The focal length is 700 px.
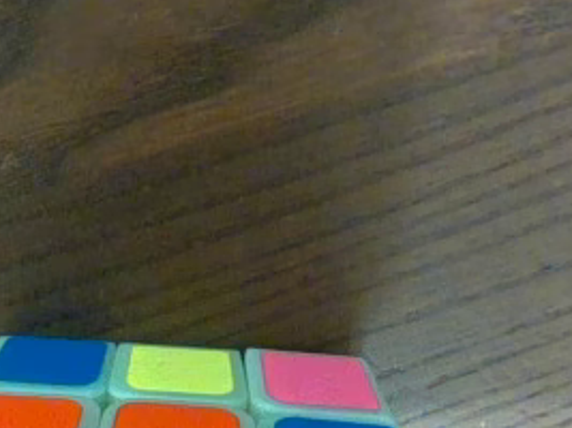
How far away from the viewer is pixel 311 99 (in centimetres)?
10.1

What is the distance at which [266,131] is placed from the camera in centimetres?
10.1

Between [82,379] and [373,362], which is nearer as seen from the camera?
[82,379]

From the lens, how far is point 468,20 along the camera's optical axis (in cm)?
10.2

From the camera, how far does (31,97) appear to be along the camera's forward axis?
0.308 feet

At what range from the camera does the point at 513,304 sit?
11.3cm

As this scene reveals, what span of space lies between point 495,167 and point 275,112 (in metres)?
0.033

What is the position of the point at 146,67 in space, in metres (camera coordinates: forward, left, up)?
(0.096, 0.019, 0.020)

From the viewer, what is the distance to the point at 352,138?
103 millimetres

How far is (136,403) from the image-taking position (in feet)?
0.279

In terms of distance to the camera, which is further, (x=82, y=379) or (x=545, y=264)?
(x=545, y=264)

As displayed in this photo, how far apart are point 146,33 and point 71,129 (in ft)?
0.055

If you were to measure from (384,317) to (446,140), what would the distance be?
2.8cm

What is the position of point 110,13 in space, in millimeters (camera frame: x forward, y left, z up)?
(94, 24, 27)

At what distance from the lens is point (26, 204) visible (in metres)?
0.097

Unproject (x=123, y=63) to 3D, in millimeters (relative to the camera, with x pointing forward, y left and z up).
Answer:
(95, 22, 21)

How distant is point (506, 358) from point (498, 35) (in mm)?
49

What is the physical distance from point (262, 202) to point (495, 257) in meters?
0.036

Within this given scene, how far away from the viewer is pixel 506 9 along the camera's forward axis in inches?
4.05
